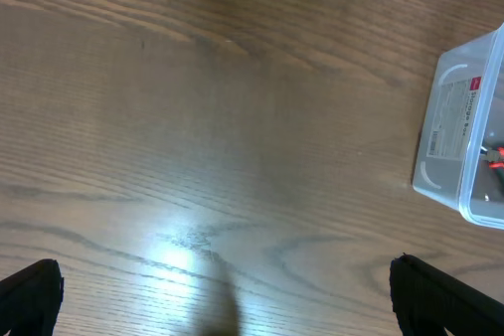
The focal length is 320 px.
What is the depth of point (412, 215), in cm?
38.9
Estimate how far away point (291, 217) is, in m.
0.38
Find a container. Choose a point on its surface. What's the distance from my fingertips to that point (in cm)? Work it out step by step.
Where the fingertips would meet: at (233, 275), depth: about 9.5 cm
Container: at (491, 72), depth: about 27.9 cm
Forward = object depth - fingertip depth = 27.9 - 9.5 = 18.4 cm
Right of the fingertips: about 22.3 cm
Down from the fingertips: about -11.2 cm
Distance = sqrt(forward^2 + right^2 + down^2) = sqrt(18.4^2 + 22.3^2 + (-11.2)^2) = 31.0 cm
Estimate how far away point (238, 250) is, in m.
0.38
